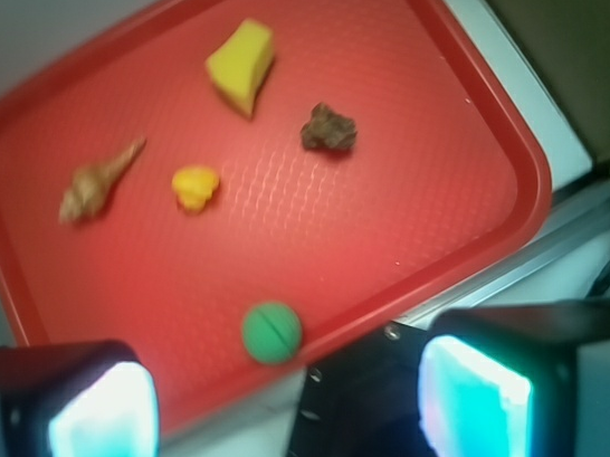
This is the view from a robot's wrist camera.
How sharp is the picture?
Somewhat soft and slightly blurry.
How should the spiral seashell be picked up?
Grip it gently around its wider part, since the thin pointed end could snap.
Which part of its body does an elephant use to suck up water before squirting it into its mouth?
An elephant uses its trunk to suck up water.
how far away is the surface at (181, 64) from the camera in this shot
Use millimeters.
294 mm
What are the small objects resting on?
They are resting on a red tray with a raised rim and a textured surface.
